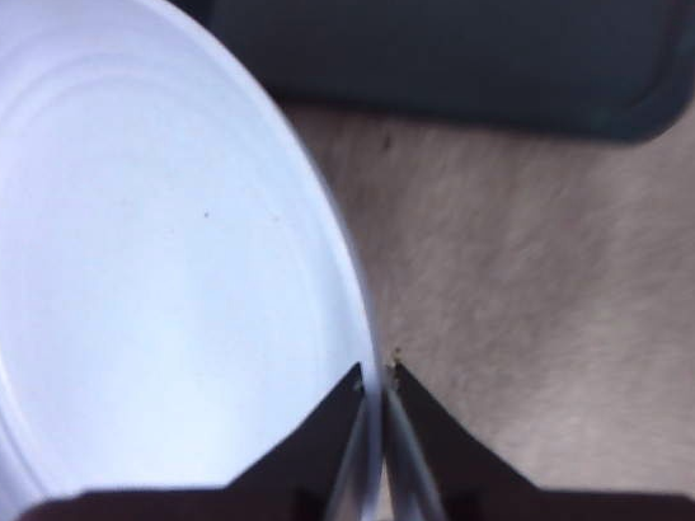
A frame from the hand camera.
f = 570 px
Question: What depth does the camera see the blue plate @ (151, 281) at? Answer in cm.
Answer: ~17.4 cm

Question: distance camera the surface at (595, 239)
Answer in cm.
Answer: ~22.0 cm

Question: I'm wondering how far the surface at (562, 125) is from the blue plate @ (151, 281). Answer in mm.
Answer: ~163 mm

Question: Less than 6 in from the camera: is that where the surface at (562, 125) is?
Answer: no

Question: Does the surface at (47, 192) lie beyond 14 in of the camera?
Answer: no

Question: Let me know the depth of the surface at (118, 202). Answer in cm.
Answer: ~17.2 cm

